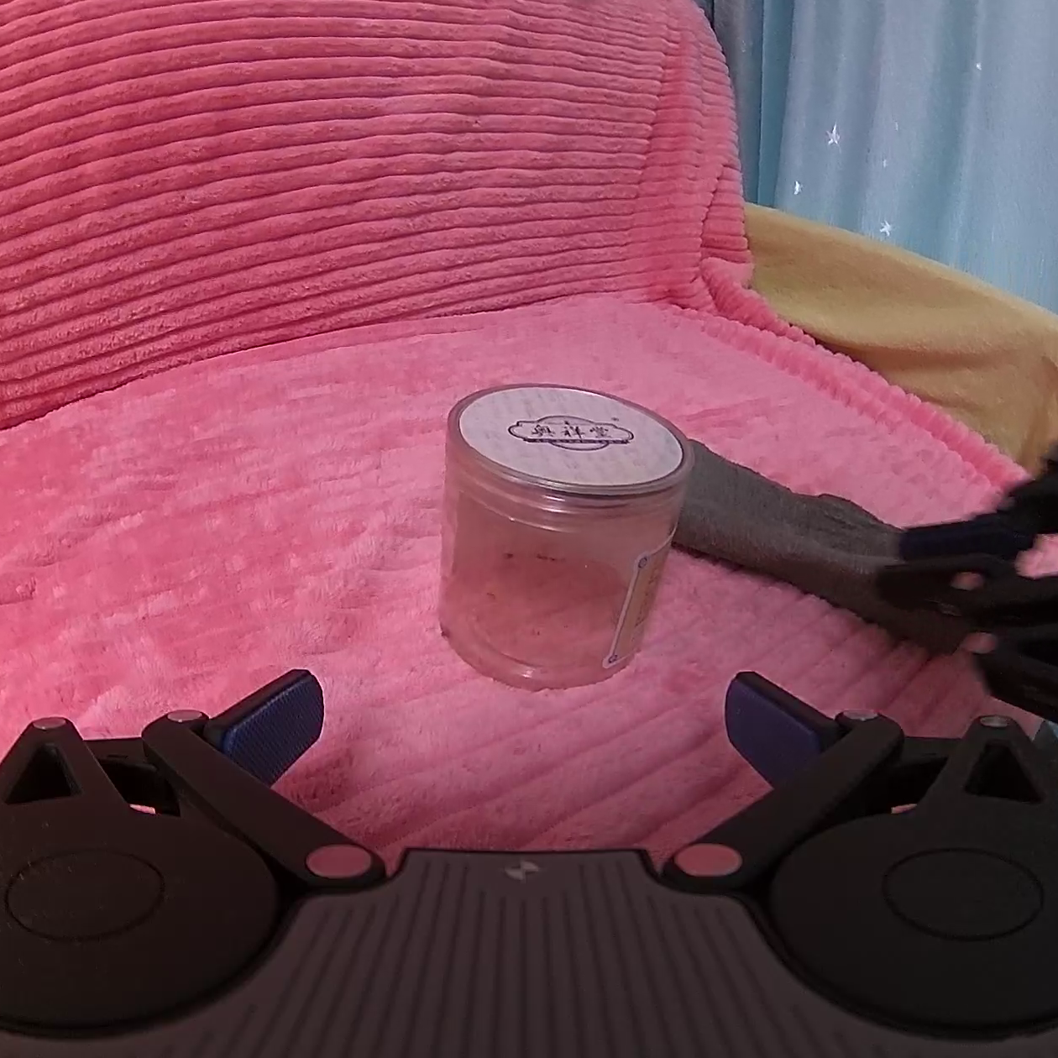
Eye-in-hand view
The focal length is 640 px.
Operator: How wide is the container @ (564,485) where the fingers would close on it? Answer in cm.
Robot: Somewhere near 7.3 cm.
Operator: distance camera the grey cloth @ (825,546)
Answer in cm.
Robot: 25.2 cm.
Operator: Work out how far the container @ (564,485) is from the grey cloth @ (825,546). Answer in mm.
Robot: ~139 mm
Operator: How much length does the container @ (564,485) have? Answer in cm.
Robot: I'd say 10.6 cm.
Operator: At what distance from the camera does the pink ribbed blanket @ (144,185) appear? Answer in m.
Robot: Close to 0.340 m.
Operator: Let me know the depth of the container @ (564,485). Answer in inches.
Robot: Estimated at 7.1 in.
